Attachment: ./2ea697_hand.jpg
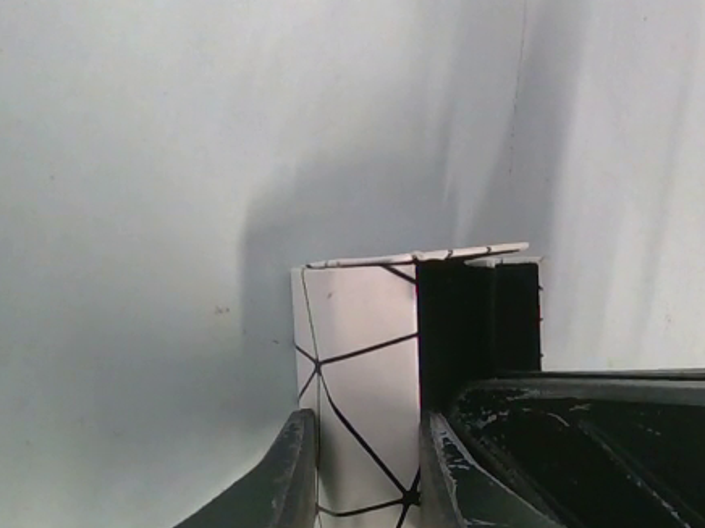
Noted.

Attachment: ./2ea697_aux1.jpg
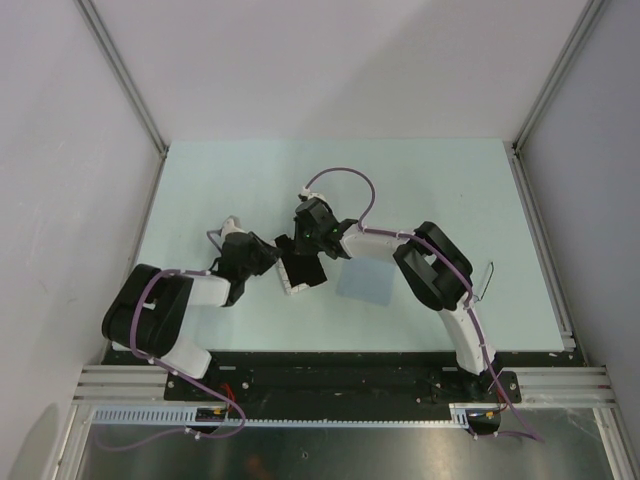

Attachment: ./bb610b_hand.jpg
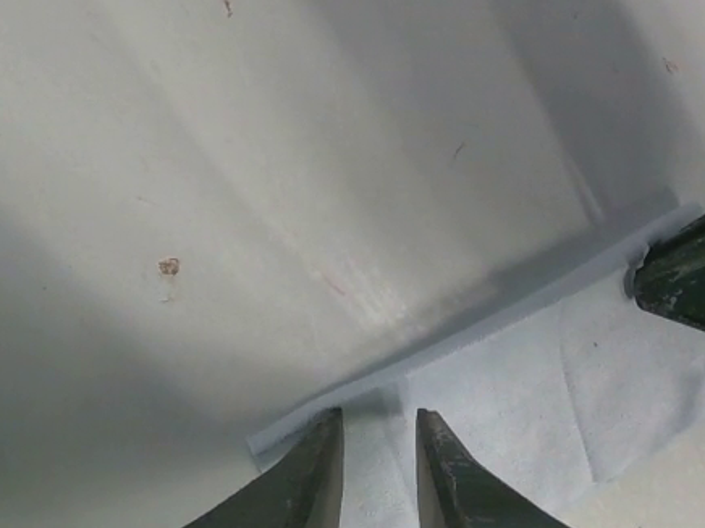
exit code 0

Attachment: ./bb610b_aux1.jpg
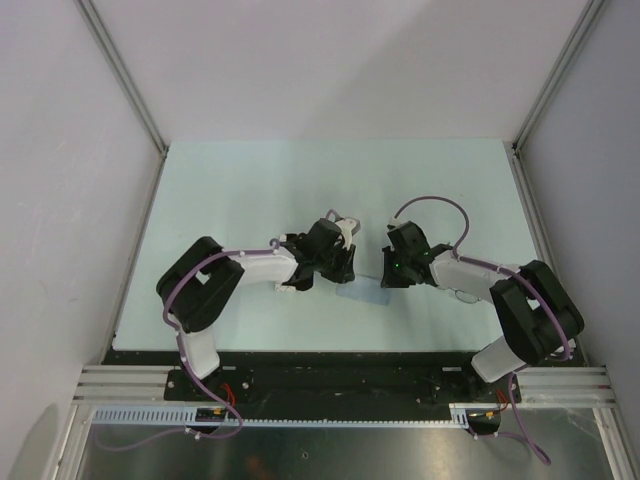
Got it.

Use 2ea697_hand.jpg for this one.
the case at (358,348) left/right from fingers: 0.003 metres left
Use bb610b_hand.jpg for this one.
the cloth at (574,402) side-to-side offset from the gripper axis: 0.057 metres right
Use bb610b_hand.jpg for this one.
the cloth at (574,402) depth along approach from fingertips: 0.017 metres
